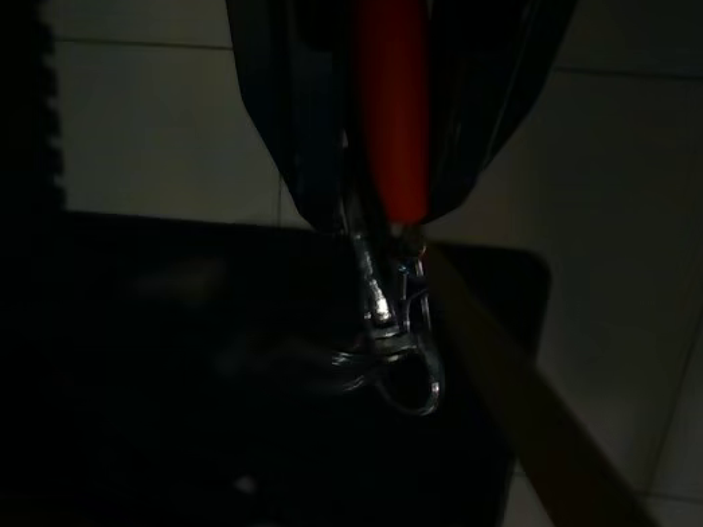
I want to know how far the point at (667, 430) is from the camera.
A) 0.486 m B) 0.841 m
B)

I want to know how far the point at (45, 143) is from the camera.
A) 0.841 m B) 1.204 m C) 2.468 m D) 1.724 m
A)

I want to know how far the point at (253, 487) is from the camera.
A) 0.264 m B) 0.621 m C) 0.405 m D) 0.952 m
D)

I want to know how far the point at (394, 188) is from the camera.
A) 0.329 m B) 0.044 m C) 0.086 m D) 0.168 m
C)

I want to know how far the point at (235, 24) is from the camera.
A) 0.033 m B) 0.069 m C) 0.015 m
B)

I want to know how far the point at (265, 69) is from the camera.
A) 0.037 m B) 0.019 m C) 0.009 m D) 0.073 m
D)

